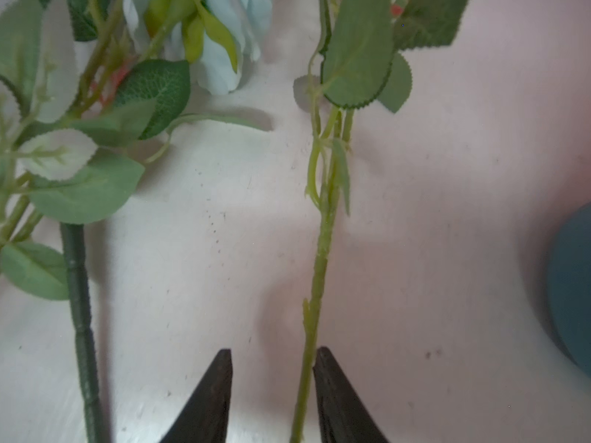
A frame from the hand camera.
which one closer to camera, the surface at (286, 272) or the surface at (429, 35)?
surface at (429, 35)
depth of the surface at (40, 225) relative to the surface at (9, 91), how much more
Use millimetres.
32
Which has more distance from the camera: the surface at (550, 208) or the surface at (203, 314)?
surface at (550, 208)
